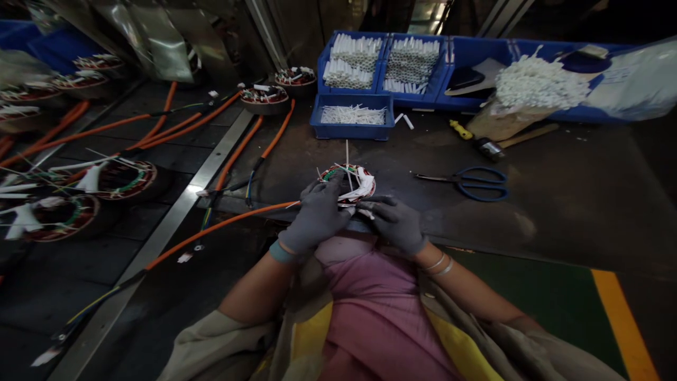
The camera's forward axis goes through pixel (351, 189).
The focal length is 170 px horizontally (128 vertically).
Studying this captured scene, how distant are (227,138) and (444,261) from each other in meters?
0.621

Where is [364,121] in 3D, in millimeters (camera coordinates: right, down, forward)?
(35, -240, 439)

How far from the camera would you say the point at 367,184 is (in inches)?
12.29

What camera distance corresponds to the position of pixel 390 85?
19.74 inches

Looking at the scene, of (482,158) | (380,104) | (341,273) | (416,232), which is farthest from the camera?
(380,104)

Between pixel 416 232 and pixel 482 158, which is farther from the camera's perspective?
pixel 482 158

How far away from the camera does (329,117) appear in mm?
446

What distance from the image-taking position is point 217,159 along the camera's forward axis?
16.53 inches

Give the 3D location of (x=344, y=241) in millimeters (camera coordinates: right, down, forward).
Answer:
(-20, 184, 440)

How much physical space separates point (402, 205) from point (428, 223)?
115 millimetres

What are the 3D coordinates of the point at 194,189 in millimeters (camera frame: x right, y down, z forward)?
(-375, 0, 395)

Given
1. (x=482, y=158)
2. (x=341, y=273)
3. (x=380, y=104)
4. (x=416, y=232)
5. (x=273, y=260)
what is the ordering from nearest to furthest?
(x=273, y=260)
(x=416, y=232)
(x=341, y=273)
(x=482, y=158)
(x=380, y=104)

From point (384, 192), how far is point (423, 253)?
0.560 feet

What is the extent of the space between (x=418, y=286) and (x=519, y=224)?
271 mm

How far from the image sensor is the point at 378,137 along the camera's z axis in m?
0.411

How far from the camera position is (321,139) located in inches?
17.15

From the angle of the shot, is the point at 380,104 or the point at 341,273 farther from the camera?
the point at 380,104

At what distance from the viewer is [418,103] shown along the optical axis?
1.442 ft

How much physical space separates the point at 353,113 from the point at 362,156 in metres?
0.153

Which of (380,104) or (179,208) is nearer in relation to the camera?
(179,208)

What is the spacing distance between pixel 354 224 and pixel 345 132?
0.943 ft

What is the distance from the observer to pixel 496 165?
40.9cm

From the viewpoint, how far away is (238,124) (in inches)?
18.40
